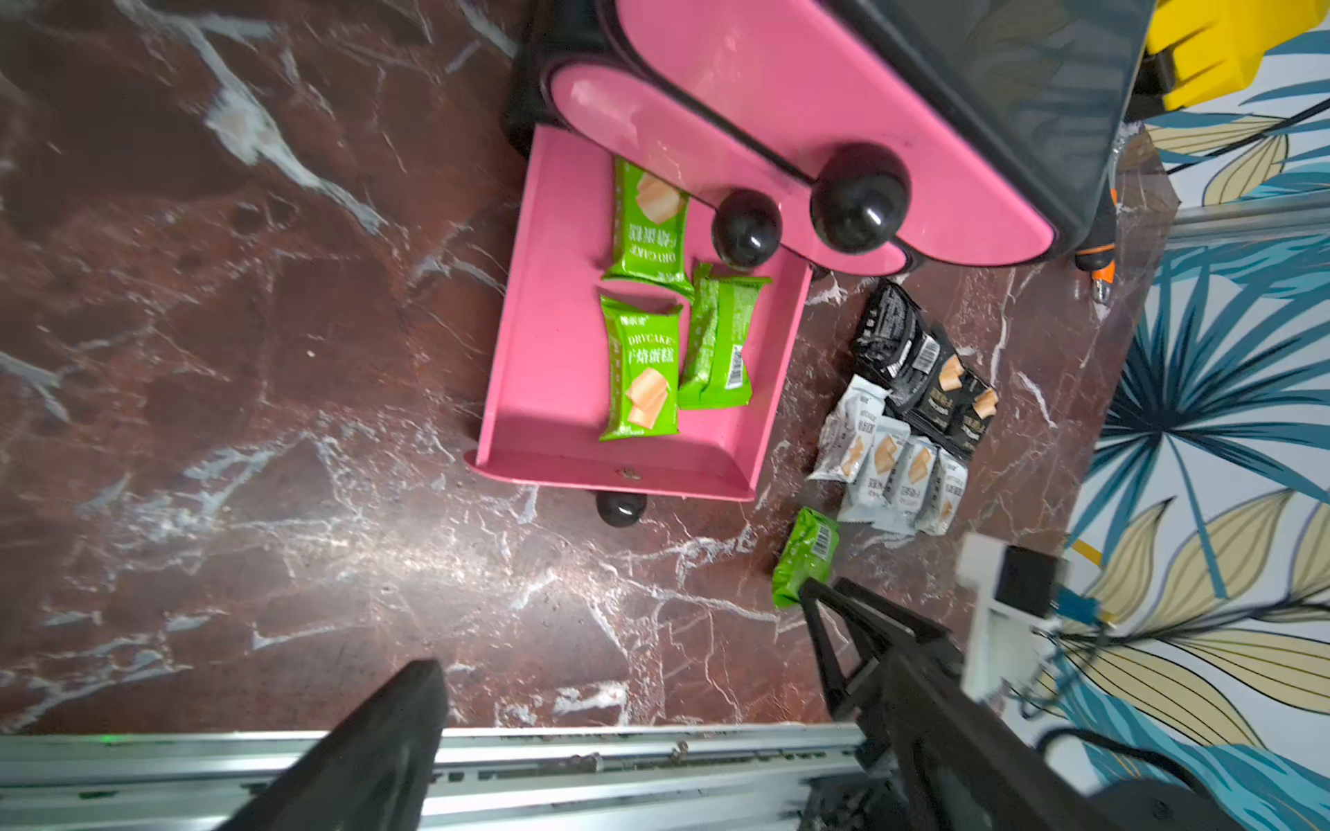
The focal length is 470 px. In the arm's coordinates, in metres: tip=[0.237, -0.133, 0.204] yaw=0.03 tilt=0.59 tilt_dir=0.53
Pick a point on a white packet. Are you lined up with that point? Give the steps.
White packet: pixel (852, 422)
Going straight down, the gripper lands at: (504, 471)
Offset right in the picture ≈ 0.258 m
Offset up in the picture ≈ -0.009 m, ignoring height (the point only appears above the landing spot because of the viewpoint)
Picture right, in the arm's axes = (cos(yaw), sin(yaw)) = (cos(0.03), sin(0.03)) = (1.000, 0.030)
Picture up, in the arm's axes = (-sin(yaw), cos(yaw)) = (-0.030, 1.000)
Move = offset right × picture right + offset up × picture up = 0.258 × (1.000, 0.030) + (-0.009) × (-0.030, 1.000) = (0.258, -0.001) m
New position = tip + move = (0.237, -0.133) + (0.258, -0.001) = (0.495, -0.134) m
Distance to move = √(0.258² + (-0.001)²) = 0.258 m
Lined up (within 0.02 m)? 0.258 ≥ 0.02, so no
